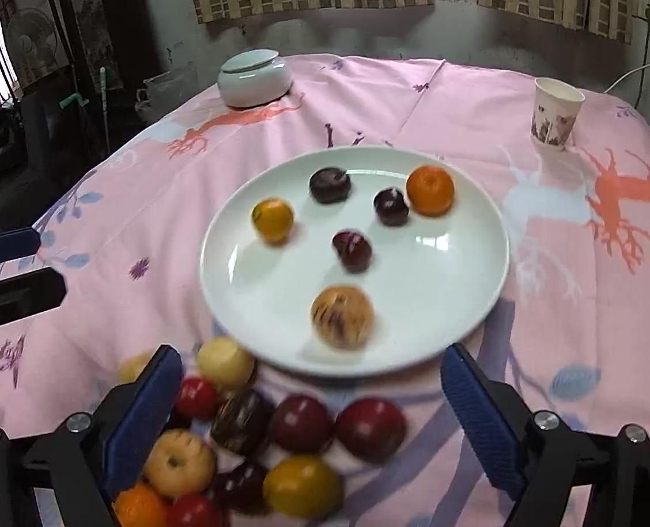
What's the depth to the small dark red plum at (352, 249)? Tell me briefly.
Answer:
About 27.9 centimeters from the camera.
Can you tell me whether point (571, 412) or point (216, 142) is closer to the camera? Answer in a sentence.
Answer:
Point (571, 412) is closer to the camera.
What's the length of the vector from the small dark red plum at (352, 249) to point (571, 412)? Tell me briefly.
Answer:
20.8 centimeters or so.
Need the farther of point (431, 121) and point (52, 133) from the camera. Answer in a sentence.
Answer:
Point (52, 133) is farther.
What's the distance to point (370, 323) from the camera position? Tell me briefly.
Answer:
Looks like 23.0 centimeters.
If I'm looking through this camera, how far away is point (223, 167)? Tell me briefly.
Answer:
Maybe 44.6 centimeters.
